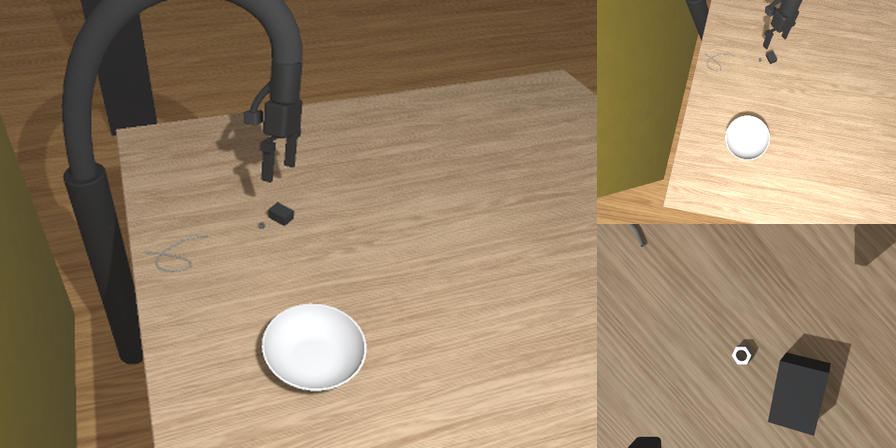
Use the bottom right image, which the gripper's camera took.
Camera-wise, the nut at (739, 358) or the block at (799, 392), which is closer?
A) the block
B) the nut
A)
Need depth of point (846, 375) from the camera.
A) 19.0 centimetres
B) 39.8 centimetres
A)
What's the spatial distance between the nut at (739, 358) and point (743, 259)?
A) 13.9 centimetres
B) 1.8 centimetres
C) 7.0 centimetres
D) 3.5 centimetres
C)
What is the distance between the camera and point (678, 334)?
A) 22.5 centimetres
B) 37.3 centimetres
A)
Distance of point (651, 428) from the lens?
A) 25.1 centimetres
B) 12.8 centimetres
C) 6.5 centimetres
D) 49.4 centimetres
A)
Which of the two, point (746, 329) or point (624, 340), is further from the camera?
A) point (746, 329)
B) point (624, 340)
B)
